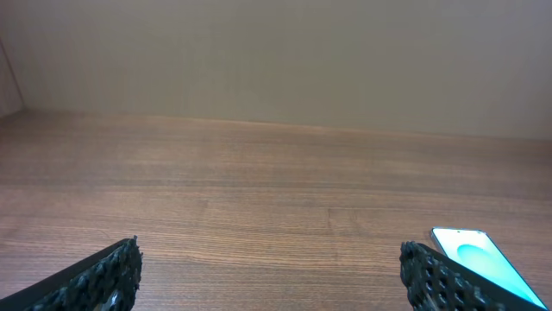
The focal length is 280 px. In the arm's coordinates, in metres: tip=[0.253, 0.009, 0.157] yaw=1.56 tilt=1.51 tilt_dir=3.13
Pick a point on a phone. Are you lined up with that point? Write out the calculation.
Phone: at (467, 244)
Going straight down, the gripper lands: below the picture
Offset right in the picture ≈ 0.240 m
Offset up in the picture ≈ 0.172 m
Picture right, in the arm's axes = (cos(yaw), sin(yaw)) = (cos(1.56), sin(1.56)) = (0.011, 1.000)
Picture up, in the arm's axes = (-sin(yaw), cos(yaw)) = (-1.000, 0.011)
Move = offset right · picture right + offset up · picture up = 0.240 · (0.011, 1.000) + 0.172 · (-1.000, 0.011) = (-0.169, 0.242) m
Goal = tip + move = (0.253, 0.009) + (-0.169, 0.242) = (0.084, 0.251) m
Distance to move = √((-0.169)² + 0.242²) = 0.295 m
Lined up (within 0.02 m)? 0.295 ≥ 0.02, so no
